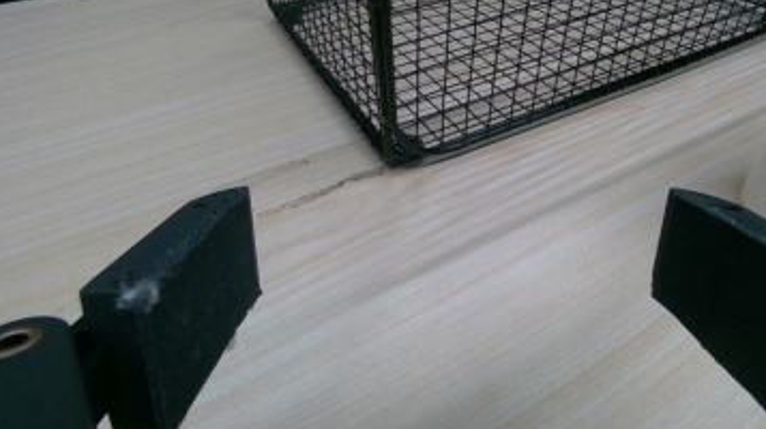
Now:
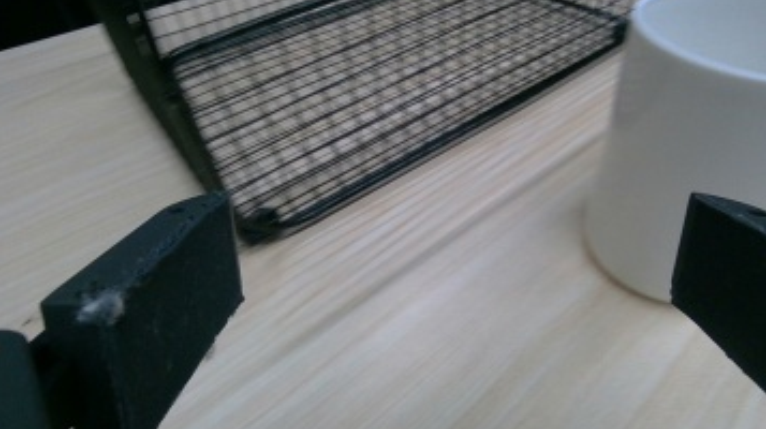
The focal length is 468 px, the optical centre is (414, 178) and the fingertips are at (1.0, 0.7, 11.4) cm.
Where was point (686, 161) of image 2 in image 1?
out of view
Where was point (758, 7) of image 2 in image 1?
out of view
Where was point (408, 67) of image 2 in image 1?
[544, 27]
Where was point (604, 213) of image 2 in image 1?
out of view
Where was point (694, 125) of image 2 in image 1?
out of view
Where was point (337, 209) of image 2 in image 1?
[479, 146]
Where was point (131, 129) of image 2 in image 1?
[273, 54]
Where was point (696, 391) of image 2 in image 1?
out of view
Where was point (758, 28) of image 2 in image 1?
out of view
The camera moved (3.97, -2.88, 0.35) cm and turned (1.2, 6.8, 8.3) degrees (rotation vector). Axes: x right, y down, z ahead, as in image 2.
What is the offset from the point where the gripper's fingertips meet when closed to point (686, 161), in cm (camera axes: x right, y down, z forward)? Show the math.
Same point in image 1: out of view, so can't triangulate
Depth ≈ 13.7 cm
Right of the camera = (x - centre x) * depth / focal length = (686 - 414) * 13.7 / 468 = 8.0 cm
Down from the camera = (y - centre y) * depth / focal length = (161 - 178) * 13.7 / 468 = -0.5 cm
Offset = (right, down, depth) - fingertips = (8.0, -0.5, 13.7) - (1.0, 0.7, 11.4) = (7.0, -1.2, 2.3) cm
Is that point where the fingertips would close? no
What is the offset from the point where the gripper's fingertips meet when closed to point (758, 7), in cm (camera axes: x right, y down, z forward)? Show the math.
Same point in image 1: out of view, so can't triangulate
Depth ≈ 15.9 cm
Right of the camera = (x - centre x) * depth / focal length = (758 - 414) * 15.9 / 468 = 11.7 cm
Down from the camera = (y - centre y) * depth / focal length = (7 - 178) * 15.9 / 468 = -5.8 cm
Offset = (right, down, depth) - fingertips = (11.7, -5.8, 15.9) - (1.0, 0.7, 11.4) = (10.7, -6.5, 4.5) cm
Is that point where the fingertips would close? no
